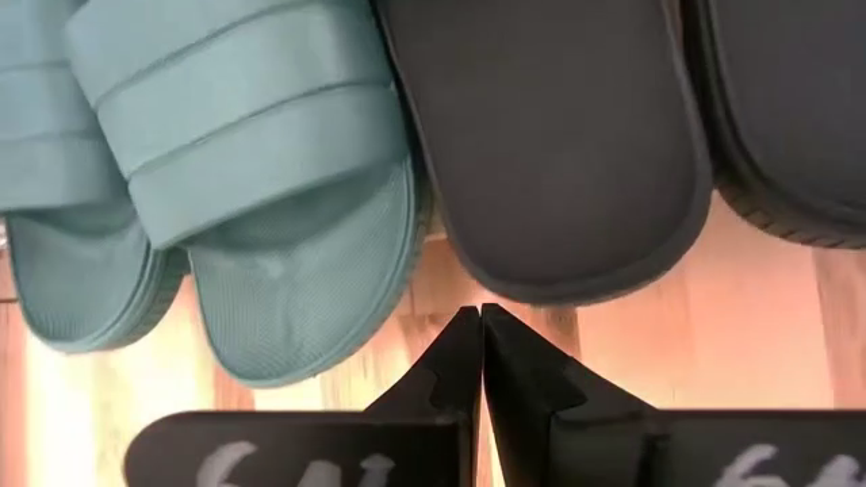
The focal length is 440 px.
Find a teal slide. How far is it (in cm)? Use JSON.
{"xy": [238, 87], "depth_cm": 12.3}
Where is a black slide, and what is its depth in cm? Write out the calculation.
Location: (545, 80)
Edges: (428, 165), (690, 96)
Apparent span = √((690 - 428)² + (165 - 96)²) = 271 px
Actual span ≈ 7.1 cm
Depth = focal length × actual span / apparent span = 440 × 7.1 / 271 = 11.5 cm
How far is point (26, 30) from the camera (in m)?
0.149
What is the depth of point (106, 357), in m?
0.277
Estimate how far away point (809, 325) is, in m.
0.162
